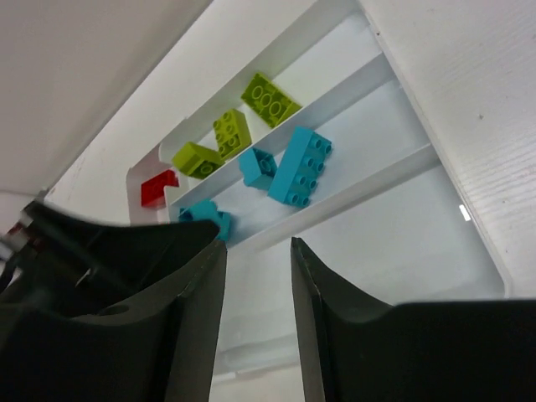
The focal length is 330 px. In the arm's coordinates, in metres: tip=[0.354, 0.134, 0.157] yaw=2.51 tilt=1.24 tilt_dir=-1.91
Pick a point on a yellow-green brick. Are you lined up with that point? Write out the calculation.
Yellow-green brick: at (196, 161)
Where the gripper would land if lowered vertically: (378, 262)
Offset right in the picture ≈ -0.166 m
Offset up in the picture ≈ 0.112 m
Picture right, in the arm's axes = (cos(yaw), sin(yaw)) = (cos(2.51), sin(2.51)) = (-0.807, 0.590)
Picture up, in the arm's axes = (-sin(yaw), cos(yaw)) = (-0.590, -0.807)
Move = offset right × picture right + offset up × picture up = -0.166 × (-0.807, 0.590) + 0.112 × (-0.590, -0.807) = (0.068, -0.188) m
New position = tip + move = (0.354, 0.134) + (0.068, -0.188) = (0.422, -0.054) m
Distance to move = √(0.068² + (-0.188)²) = 0.200 m
Lined up (within 0.02 m)? 0.200 ≥ 0.02, so no
